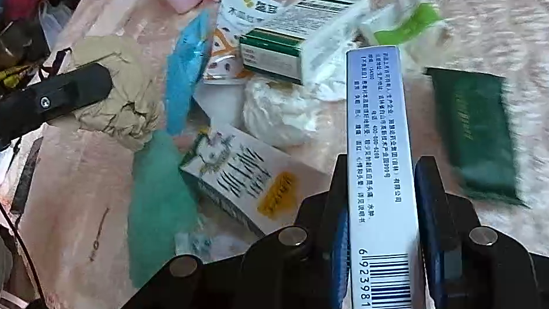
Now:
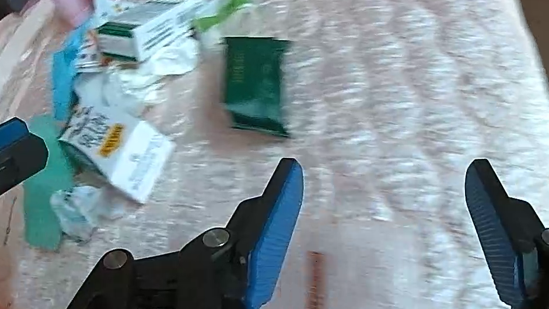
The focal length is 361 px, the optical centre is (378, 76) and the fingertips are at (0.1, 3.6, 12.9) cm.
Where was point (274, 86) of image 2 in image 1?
[507, 142]
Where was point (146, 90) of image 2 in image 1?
[301, 117]
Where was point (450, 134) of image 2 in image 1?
out of view
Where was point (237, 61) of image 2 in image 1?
[458, 106]
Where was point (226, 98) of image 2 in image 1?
[455, 158]
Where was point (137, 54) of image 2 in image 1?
[302, 75]
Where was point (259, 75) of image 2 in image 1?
[492, 129]
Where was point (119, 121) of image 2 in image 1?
[285, 168]
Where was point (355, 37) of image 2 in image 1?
out of view
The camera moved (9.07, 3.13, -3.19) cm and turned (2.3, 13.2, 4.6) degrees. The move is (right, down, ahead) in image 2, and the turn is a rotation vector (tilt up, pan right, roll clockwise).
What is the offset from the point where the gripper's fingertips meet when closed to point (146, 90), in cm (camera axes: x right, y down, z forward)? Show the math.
Match in image 1: (301, 117)
Lens distortion: too large to triangulate
Depth ≈ 24.5 cm
Right of the camera ≈ -18.6 cm
Down from the camera ≈ 1.1 cm
From the fingertips = (right, down, depth) - fingertips = (-18.6, 1.1, 24.5) - (0.1, 3.6, 12.9) = (-18.7, -2.5, 11.6) cm
Is that point where the fingertips would close? no
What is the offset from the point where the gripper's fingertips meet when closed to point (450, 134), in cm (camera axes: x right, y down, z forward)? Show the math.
Match in image 1: out of view, so can't triangulate
Depth ≈ 18.9 cm
Right of the camera = (x - centre x) × depth / focal length = (450 - 378) × 18.9 / 361 = 3.8 cm
Down from the camera = (y - centre y) × depth / focal length = (134 - 76) × 18.9 / 361 = 3.0 cm
From the fingertips = (right, down, depth) - fingertips = (3.8, 3.0, 18.9) - (0.1, 3.6, 12.9) = (3.7, -0.6, 6.0) cm
Is that point where the fingertips would close? no
